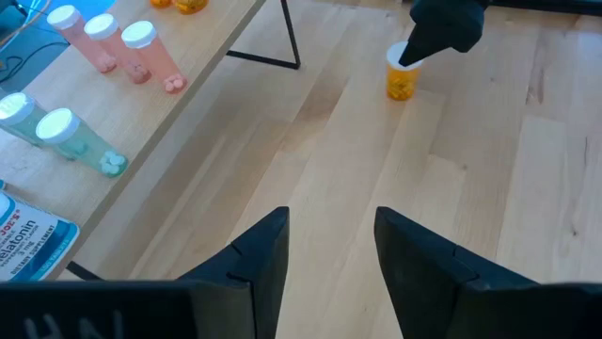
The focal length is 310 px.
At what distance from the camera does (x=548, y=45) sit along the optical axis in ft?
1.427

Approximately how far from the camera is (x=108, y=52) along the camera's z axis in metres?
0.281

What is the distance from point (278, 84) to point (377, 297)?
1.103 feet

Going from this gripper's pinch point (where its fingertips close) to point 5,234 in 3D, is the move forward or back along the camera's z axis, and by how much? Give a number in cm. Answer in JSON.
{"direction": "forward", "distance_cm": 7.8}

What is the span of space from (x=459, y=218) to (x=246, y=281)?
1.100 ft

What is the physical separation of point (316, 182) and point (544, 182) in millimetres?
262

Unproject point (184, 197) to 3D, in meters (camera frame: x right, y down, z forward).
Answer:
(-0.161, 0.034, 0.410)

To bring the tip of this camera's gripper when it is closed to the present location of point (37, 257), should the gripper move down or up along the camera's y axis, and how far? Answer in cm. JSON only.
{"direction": "down", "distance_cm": 4.0}

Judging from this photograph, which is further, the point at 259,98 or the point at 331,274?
the point at 259,98

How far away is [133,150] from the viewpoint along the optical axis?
26.7cm

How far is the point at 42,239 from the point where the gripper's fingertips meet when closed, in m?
0.216

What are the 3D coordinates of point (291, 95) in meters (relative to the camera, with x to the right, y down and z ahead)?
(-0.019, -0.117, 0.466)

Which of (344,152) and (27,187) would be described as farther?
(344,152)

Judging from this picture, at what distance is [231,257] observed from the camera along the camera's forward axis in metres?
0.070

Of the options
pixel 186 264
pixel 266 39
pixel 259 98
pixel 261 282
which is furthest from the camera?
pixel 266 39

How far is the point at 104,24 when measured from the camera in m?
0.260

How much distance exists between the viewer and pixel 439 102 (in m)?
0.417

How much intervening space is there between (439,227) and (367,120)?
170 millimetres

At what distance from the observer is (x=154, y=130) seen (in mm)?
274

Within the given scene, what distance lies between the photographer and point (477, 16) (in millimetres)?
260

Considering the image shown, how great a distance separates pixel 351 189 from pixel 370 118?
11.2 cm

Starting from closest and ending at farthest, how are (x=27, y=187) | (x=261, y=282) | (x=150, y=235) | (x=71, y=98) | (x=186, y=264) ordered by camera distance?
(x=261, y=282) → (x=27, y=187) → (x=71, y=98) → (x=186, y=264) → (x=150, y=235)

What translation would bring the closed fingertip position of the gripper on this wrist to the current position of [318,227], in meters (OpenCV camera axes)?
(0.007, 0.046, 0.250)

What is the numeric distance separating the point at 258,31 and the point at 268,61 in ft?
0.284

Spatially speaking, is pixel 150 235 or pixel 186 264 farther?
pixel 150 235

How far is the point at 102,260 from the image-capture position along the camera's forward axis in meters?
0.384

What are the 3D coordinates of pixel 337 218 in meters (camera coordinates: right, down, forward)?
(0.040, 0.055, 0.361)
